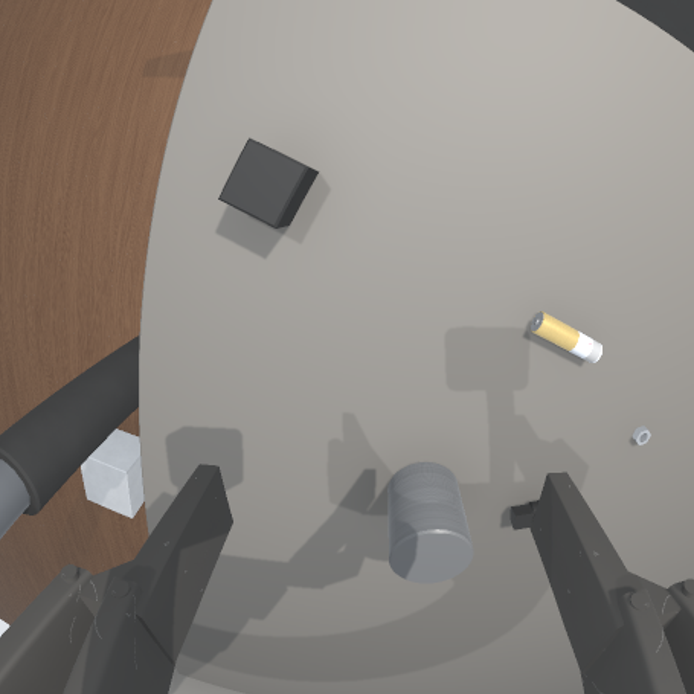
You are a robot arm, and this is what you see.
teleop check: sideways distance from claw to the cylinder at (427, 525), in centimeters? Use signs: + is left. -2.5
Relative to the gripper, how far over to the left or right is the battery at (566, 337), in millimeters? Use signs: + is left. -110
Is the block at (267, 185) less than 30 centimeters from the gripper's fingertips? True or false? true
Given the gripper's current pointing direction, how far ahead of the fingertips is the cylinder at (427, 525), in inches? 3.1
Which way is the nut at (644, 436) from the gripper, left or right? right
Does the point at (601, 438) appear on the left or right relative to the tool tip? right
